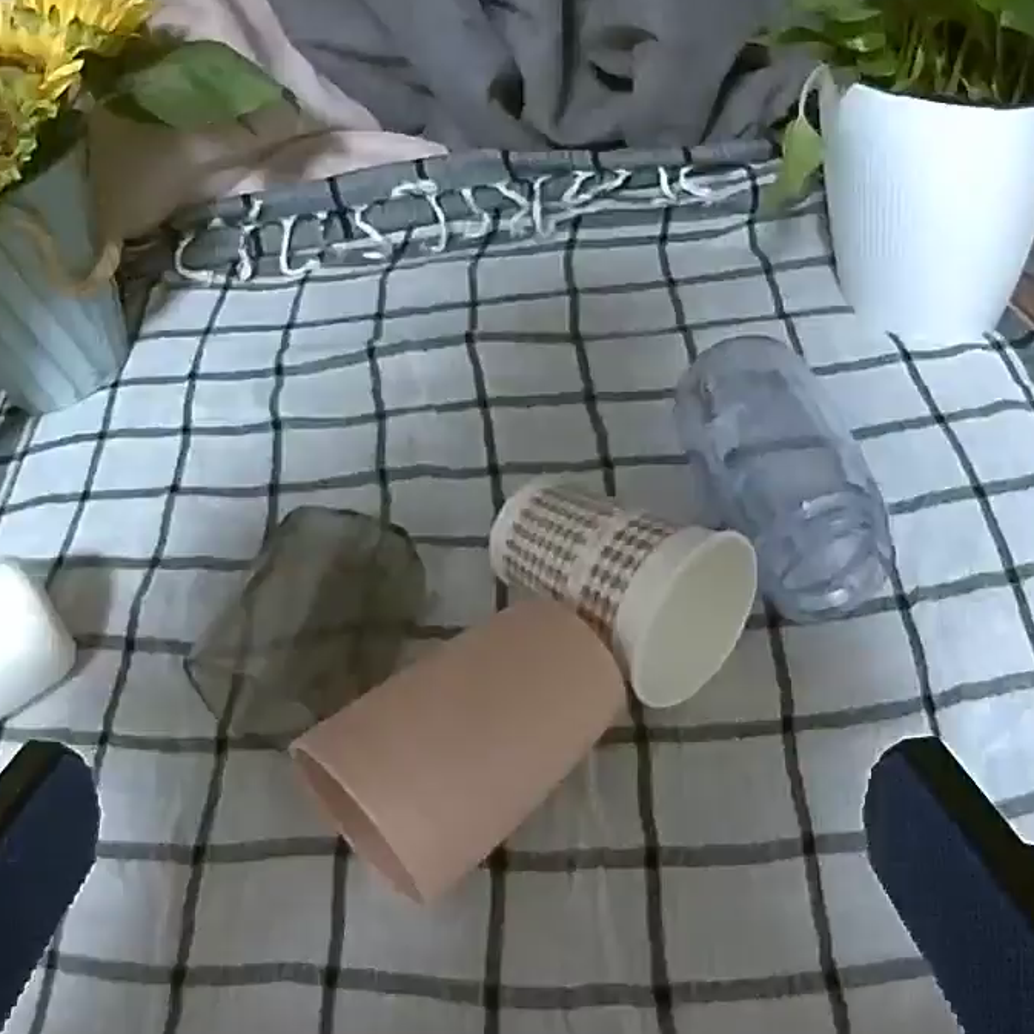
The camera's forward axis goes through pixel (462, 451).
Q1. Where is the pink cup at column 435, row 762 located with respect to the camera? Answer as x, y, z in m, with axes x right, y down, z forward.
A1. [-0.014, 0.093, 0.296]

